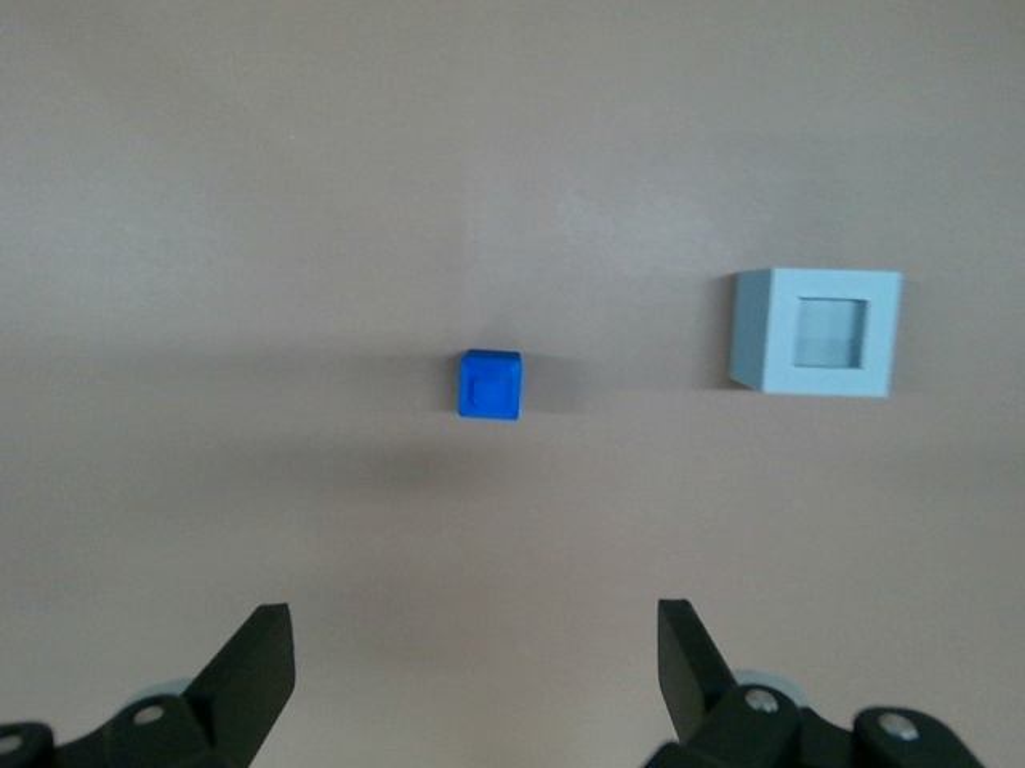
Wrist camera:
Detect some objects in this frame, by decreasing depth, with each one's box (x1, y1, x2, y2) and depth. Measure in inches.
1. blue cube: [458, 349, 524, 421], 17.9 in
2. blue cube: [730, 269, 902, 397], 17.8 in

